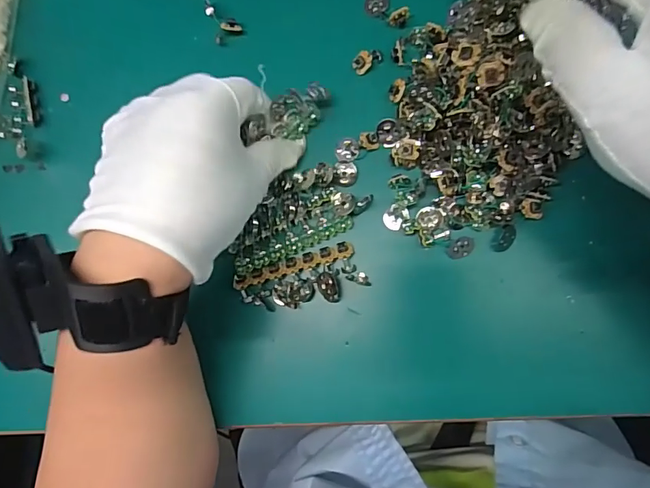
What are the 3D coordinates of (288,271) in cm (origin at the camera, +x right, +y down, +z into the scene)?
(-2.2, 1.7, 27.7)

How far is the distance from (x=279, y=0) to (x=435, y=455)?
0.336m

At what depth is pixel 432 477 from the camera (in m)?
0.286

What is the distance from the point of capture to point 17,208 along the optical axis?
32.3cm

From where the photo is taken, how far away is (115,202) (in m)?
0.206

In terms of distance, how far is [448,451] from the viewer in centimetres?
33.6

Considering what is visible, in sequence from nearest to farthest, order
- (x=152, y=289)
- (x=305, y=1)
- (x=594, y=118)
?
1. (x=594, y=118)
2. (x=152, y=289)
3. (x=305, y=1)

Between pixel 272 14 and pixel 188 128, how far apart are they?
5.58 inches

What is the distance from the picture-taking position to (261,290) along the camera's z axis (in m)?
0.280

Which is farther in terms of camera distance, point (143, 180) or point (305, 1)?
point (305, 1)

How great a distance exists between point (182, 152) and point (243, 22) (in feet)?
0.483

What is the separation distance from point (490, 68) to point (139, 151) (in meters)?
0.178

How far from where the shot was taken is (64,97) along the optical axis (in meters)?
0.324

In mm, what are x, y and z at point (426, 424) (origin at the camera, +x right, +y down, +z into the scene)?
(84, 150, 369)

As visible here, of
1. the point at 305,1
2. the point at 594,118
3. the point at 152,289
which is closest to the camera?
the point at 594,118

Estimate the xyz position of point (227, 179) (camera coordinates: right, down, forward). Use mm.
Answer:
(-46, -30, 217)

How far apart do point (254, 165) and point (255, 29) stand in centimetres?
12.1

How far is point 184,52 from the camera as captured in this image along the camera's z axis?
0.317 m

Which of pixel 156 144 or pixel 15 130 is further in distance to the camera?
pixel 15 130

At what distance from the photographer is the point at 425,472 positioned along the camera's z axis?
11.59 inches

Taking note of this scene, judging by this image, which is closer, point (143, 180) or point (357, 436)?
point (143, 180)

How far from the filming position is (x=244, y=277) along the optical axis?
0.922 feet
